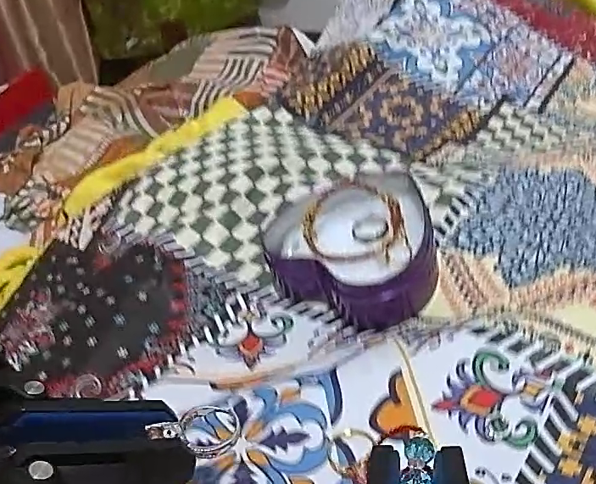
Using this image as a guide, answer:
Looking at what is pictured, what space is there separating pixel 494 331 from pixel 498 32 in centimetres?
47.5

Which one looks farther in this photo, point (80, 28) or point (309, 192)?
point (80, 28)

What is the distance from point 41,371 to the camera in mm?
291

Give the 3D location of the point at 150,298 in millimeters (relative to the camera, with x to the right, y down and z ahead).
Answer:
(-97, 34, 331)

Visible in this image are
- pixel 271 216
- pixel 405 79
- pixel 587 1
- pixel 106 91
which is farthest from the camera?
pixel 587 1

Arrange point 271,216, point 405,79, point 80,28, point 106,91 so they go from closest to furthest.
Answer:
1. point 271,216
2. point 405,79
3. point 106,91
4. point 80,28

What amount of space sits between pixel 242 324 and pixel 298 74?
39.5 centimetres

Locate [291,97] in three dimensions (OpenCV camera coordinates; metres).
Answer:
(-0.010, -0.141, 0.501)

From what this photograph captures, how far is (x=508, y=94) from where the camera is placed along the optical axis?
0.513 m

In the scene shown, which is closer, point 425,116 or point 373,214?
point 373,214

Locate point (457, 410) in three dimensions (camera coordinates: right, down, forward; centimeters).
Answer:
(6.2, 6.6, 19.2)

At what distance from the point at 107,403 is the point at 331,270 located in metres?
0.161

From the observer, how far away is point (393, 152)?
0.447 metres

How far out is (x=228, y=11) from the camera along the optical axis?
1.649 m

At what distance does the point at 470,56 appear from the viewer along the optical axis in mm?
537

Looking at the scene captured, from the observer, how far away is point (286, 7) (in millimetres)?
1729

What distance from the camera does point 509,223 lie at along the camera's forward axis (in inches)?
12.22

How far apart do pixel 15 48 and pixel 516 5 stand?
164.1 centimetres

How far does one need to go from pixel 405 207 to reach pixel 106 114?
2.655 feet

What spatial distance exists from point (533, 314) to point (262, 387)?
0.130 m

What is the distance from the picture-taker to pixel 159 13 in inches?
57.50

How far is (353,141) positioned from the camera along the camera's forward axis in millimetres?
453

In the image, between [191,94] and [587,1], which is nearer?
[191,94]
